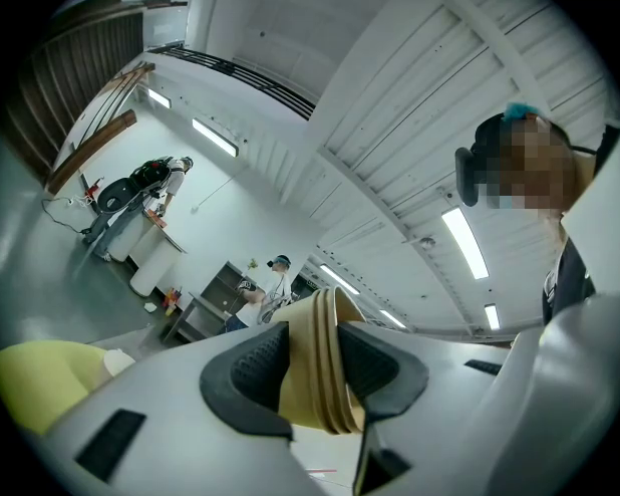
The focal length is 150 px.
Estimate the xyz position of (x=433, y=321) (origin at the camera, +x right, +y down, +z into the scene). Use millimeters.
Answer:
(3446, 2065, 3296)

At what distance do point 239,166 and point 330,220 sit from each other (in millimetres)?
1969

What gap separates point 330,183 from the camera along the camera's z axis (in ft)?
6.634

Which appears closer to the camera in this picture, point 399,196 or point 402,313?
point 399,196

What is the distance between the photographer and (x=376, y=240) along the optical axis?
7.823 ft

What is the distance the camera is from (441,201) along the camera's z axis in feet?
4.434

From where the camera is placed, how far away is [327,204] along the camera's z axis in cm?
235.9

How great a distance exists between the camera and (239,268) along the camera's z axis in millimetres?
2020

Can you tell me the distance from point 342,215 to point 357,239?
548 mm

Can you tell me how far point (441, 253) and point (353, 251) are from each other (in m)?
1.555

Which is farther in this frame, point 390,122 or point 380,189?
point 380,189

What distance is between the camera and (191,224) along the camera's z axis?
6.195 feet

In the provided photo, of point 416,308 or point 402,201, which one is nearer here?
point 402,201

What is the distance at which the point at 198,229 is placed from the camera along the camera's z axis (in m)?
1.916

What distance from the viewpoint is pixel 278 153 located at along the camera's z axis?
2.048 m

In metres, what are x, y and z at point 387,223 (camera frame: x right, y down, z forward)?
(0.977, -0.310, 1.776)

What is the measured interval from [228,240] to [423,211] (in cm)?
264.7

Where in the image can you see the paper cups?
[318, 363]
